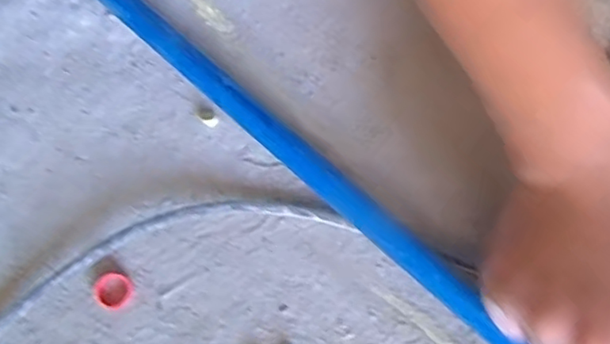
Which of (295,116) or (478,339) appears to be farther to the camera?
(295,116)

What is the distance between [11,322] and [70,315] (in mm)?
32

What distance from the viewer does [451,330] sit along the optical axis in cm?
34.8

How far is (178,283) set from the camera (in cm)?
35.6

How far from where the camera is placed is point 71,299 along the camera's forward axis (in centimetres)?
35.3

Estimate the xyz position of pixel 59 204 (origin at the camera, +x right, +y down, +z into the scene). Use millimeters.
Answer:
(-151, 20, 370)

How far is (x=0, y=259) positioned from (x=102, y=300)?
71mm

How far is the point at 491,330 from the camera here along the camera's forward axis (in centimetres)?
31.9

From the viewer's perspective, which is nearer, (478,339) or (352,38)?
(478,339)

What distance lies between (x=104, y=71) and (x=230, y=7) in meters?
0.093

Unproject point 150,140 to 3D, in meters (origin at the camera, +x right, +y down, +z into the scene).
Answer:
(-0.097, -0.020, 0.380)

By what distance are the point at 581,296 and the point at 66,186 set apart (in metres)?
0.294

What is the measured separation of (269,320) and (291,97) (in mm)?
138

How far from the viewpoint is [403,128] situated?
14.87 inches

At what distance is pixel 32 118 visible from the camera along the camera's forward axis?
0.384 meters

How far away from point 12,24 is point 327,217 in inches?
9.60

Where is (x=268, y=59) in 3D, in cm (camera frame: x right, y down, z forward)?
(-2.4, -7.3, 39.1)

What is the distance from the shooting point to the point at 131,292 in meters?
0.351

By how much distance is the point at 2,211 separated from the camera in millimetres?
368

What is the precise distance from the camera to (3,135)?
38.1 centimetres
